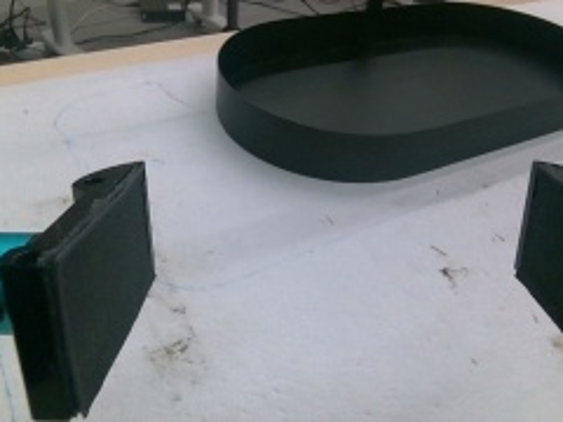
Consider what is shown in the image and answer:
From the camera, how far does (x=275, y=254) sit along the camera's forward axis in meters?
0.225

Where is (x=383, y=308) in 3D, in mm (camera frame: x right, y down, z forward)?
(41, 39, 207)

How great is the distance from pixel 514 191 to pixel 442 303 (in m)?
0.101

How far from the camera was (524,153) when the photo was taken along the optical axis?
305 mm

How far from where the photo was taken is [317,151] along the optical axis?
258mm

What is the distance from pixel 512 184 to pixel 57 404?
0.264 metres

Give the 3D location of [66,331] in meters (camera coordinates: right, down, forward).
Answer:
(-0.030, 0.017, 0.071)

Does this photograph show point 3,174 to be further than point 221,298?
Yes

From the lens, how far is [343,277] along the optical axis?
0.217 m

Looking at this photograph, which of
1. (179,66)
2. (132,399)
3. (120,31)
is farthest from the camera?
(120,31)

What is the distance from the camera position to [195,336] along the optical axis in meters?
0.190

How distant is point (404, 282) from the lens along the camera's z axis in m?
0.218

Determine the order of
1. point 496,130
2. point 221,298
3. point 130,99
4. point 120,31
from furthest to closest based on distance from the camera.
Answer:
point 120,31 > point 130,99 > point 496,130 > point 221,298

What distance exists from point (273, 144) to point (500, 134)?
0.449 feet

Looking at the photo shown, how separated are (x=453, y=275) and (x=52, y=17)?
168.8 centimetres

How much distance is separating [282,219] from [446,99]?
17.7 cm

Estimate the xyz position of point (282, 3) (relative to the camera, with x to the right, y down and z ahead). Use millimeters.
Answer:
(5, -980, 2357)

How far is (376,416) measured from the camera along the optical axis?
172 millimetres

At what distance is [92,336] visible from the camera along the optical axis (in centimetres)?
7.9

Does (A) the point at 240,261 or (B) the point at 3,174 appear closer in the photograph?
(A) the point at 240,261

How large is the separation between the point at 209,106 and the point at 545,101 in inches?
8.01

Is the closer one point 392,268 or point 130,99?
point 392,268

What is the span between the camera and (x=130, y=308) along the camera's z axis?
0.094 metres
